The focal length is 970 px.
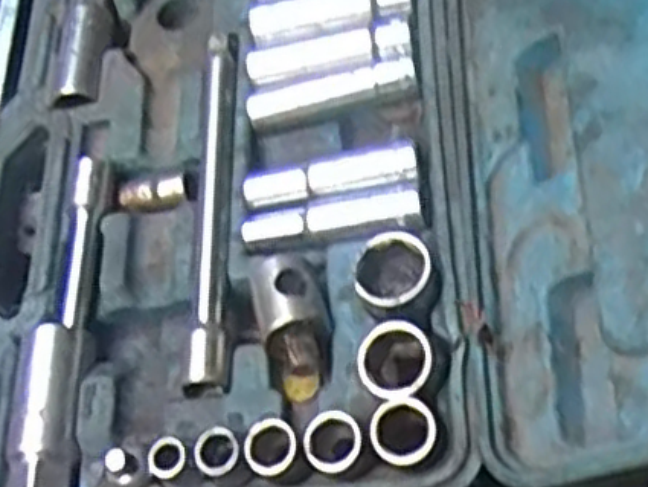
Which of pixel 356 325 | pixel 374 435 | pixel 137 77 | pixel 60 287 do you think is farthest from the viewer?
pixel 137 77

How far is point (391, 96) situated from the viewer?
35.9 centimetres

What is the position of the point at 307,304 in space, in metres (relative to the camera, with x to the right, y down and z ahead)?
(-0.006, 0.020, 0.316)

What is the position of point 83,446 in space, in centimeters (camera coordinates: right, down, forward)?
(-8.2, 6.9, 32.3)

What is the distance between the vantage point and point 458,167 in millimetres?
331

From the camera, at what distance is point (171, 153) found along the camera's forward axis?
37.8 centimetres

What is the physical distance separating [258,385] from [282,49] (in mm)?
137

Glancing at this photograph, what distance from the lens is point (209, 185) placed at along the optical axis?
1.172 feet

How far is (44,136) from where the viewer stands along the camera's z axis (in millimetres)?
394

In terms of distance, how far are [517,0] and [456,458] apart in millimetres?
162

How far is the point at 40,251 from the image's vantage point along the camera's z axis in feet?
1.196

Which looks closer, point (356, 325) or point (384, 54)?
point (356, 325)

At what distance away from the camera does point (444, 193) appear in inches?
12.92

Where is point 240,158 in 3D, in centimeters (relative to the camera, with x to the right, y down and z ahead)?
(-3.2, -3.2, 36.4)

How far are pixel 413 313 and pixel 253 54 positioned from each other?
13.2cm

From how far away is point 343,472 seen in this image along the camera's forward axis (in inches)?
11.32

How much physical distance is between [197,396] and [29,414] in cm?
5.9

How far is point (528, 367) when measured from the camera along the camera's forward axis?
0.946ft

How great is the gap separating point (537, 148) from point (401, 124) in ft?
0.191

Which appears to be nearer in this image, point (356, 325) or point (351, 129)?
point (356, 325)

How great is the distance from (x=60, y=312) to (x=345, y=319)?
0.354 feet

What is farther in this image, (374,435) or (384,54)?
(384,54)

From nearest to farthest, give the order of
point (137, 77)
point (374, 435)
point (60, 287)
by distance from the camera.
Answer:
1. point (374, 435)
2. point (60, 287)
3. point (137, 77)
